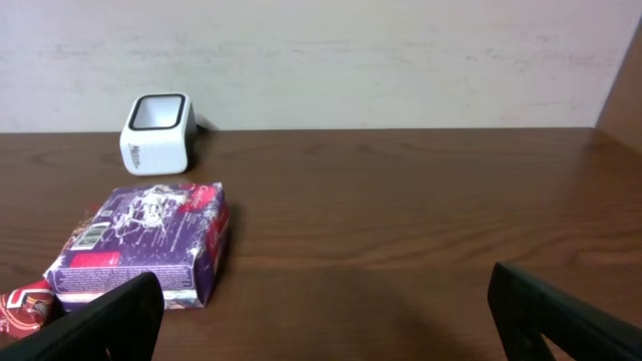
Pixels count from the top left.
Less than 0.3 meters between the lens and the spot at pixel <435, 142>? no
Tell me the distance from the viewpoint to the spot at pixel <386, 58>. 0.557 meters
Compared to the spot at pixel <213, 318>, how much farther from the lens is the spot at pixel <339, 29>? 0.260 meters
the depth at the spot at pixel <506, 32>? 0.539 meters
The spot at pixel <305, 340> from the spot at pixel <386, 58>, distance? 0.468 meters
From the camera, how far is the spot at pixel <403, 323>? 0.265 meters
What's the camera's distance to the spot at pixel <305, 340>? 0.253 meters
